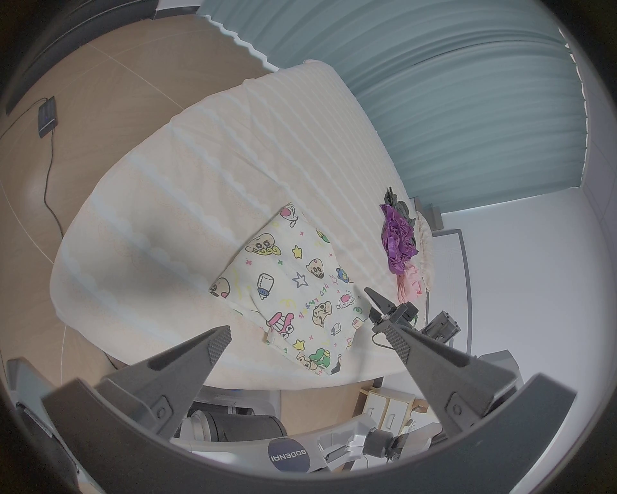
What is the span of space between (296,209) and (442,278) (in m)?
1.797

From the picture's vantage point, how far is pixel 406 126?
3.566ft

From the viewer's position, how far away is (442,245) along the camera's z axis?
1.544 metres

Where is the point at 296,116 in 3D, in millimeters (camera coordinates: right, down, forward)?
(-29, -353, 382)

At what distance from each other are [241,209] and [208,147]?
0.382 ft

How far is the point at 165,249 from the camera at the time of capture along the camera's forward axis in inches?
6.44

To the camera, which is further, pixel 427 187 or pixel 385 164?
pixel 427 187

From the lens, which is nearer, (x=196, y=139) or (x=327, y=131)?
(x=196, y=139)

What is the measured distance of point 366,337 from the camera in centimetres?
45.8

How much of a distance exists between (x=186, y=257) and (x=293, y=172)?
0.269m

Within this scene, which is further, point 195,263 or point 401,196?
point 401,196

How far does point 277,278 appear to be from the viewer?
23.7cm

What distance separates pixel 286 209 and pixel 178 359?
0.912 feet

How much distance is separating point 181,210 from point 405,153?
177.7 centimetres

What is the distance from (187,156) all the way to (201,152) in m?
0.024

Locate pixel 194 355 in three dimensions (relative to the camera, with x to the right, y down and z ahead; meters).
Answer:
(-0.049, 0.047, 0.056)

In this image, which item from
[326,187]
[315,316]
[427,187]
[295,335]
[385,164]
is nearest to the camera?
[295,335]

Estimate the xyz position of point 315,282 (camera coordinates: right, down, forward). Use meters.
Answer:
(0.013, 0.059, 0.272)

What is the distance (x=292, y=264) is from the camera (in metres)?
0.258

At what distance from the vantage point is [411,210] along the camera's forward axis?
1.392 m

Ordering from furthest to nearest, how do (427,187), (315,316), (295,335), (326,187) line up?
(427,187) → (326,187) → (315,316) → (295,335)

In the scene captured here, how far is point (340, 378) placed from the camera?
35.9cm

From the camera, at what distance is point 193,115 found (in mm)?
200
